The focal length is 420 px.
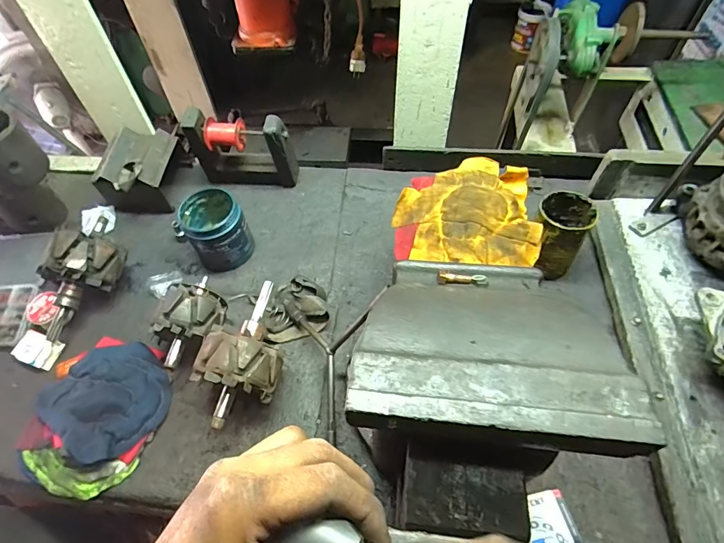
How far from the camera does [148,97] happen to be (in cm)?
216.3

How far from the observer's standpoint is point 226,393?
0.508 m

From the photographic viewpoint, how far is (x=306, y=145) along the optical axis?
3.478ft

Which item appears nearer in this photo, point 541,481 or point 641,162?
point 541,481

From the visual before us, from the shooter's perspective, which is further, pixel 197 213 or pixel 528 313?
pixel 197 213

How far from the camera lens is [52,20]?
730 mm

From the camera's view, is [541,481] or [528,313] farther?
[541,481]

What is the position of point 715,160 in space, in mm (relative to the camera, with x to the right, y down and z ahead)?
(528, -165, 653)

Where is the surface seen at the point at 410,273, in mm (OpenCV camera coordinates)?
(51, 3, 443)

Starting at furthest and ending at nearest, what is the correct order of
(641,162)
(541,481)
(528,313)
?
(641,162) → (541,481) → (528,313)

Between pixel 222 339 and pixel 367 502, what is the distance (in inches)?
13.28

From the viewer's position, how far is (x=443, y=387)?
0.287 meters

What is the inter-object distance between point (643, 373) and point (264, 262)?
548 mm

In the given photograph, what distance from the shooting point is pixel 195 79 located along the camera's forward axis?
1174mm

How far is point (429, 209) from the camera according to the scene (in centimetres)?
51.4

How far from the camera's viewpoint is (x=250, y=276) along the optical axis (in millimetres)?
662

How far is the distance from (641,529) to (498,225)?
0.367 m

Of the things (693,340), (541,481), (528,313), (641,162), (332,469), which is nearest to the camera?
(332,469)

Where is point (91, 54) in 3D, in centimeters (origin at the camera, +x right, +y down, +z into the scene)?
(-51.7, -41.5, 77.7)

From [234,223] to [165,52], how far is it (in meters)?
0.775

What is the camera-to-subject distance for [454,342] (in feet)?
1.038

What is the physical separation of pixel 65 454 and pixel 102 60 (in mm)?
710

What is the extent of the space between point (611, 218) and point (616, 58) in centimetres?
43.0
